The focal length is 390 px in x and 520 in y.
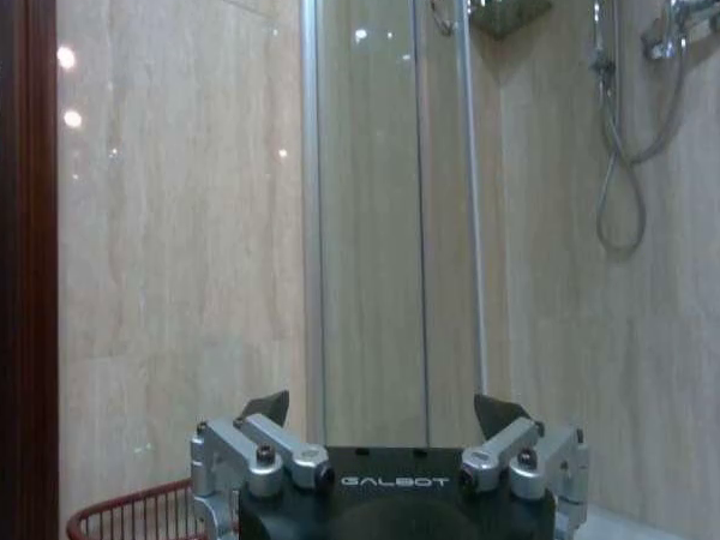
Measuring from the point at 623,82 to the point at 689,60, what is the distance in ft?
0.511

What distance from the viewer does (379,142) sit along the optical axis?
81.7 cm

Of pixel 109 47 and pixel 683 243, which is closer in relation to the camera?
pixel 109 47

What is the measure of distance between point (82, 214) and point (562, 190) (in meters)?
1.350

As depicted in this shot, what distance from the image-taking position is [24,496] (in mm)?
668

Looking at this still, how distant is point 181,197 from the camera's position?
0.849 meters

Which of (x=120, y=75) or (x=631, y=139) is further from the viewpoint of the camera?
(x=631, y=139)

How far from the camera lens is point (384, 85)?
0.806m

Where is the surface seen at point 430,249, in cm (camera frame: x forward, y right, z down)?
(70.1, 12.4, -2.8)

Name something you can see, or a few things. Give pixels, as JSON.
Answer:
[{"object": "body marked GALBOT", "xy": [394, 510]}]

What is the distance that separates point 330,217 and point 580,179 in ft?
2.816

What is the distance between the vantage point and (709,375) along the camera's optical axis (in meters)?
1.010

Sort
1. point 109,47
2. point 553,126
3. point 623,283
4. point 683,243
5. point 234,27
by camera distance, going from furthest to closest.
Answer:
1. point 553,126
2. point 623,283
3. point 683,243
4. point 234,27
5. point 109,47

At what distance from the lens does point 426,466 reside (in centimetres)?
14.4

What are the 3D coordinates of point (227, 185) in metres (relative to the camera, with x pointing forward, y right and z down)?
(0.906, -0.306, -0.146)

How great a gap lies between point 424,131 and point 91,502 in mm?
809

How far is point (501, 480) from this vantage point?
0.142 metres

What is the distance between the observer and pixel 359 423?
2.796 feet
